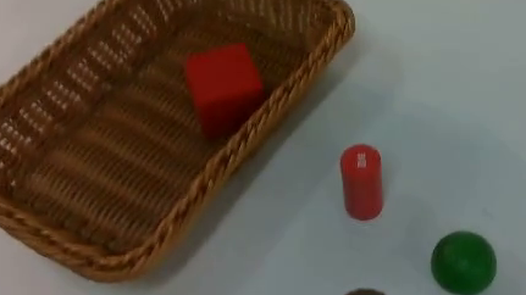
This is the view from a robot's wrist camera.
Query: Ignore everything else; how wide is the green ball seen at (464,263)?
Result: 4.4 centimetres
